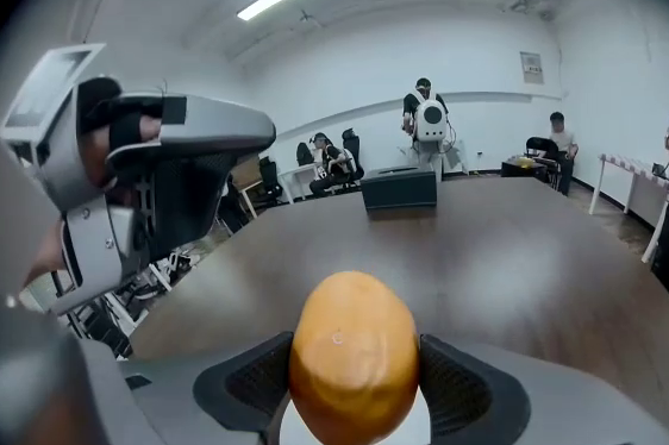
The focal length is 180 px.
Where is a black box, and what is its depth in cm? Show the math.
Pixel: (398, 187)
Edges: (362, 189), (436, 185)
Size in the image = √((436 - 362)² + (189 - 185)²) = 74 px
Actual size ≈ 21.5 cm
Distance from the camera = focal length · actual size / size in the image = 180 · 21.5 / 74 = 52.3 cm
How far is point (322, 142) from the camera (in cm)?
276.6
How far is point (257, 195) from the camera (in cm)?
413.8
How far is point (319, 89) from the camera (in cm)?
283.4
